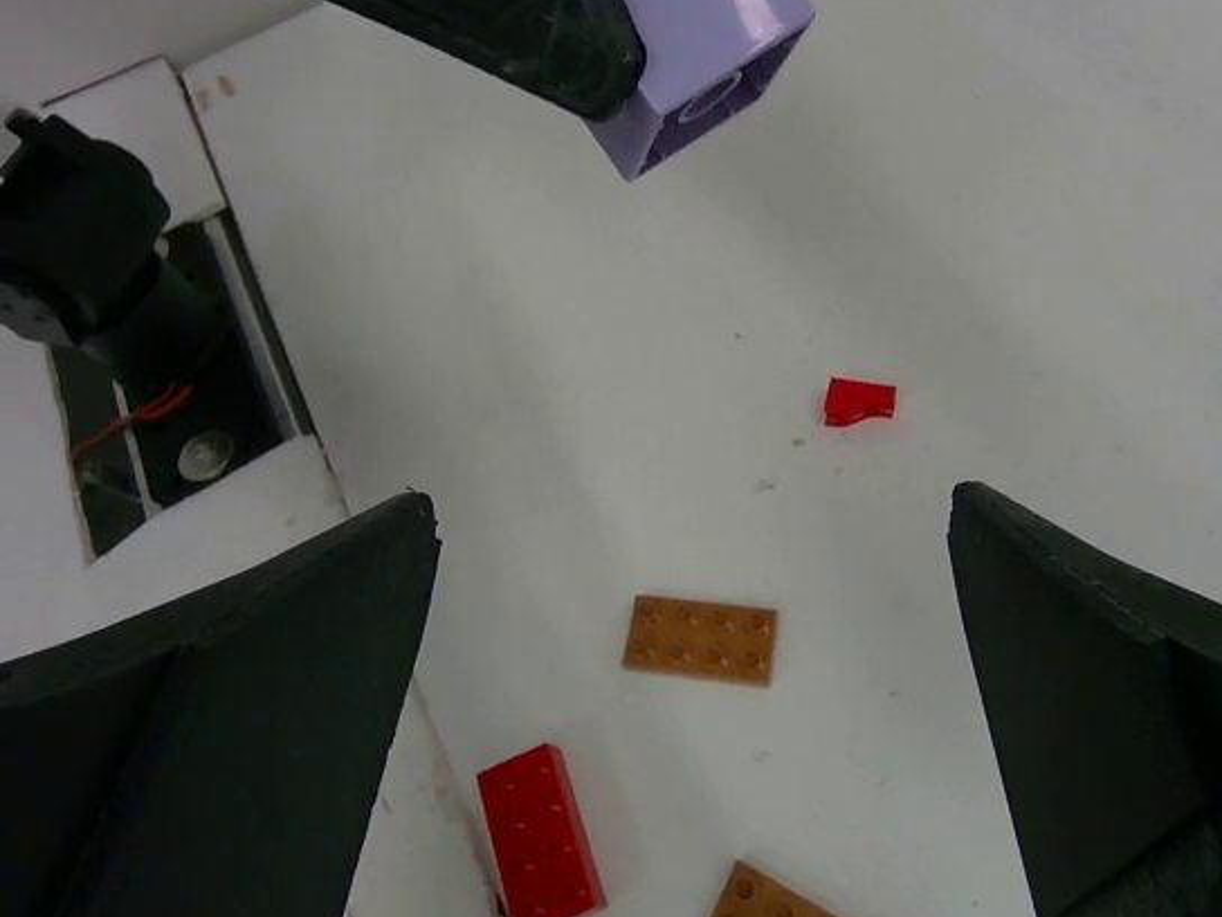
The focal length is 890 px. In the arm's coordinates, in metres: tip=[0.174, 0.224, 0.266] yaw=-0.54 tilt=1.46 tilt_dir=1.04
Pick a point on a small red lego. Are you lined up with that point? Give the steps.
Small red lego: pixel (526, 792)
Going straight down, the gripper lands at: (793, 782)
Gap right in the image ~ -0.105 m
Gap up in the image ~ -0.004 m
Image right, in the arm's axes = (cos(yaw), sin(yaw)) = (cos(-0.54), sin(-0.54)) = (0.858, -0.514)
Image up, in the arm's axes = (-sin(yaw), cos(yaw)) = (0.514, 0.858)
Move = gap right * image right + gap up * image up = -0.105 * (0.858, -0.514) + (-0.004) * (0.514, 0.858) = (-0.092, 0.051) m
New position = tip + move = (0.174, 0.224) + (-0.092, 0.051) = (0.082, 0.275) m
Length of the move = sqrt((-0.092)**2 + 0.051**2) = 0.105 m
Lined up (within 0.02 m)? 0.105 >= 0.02, so no
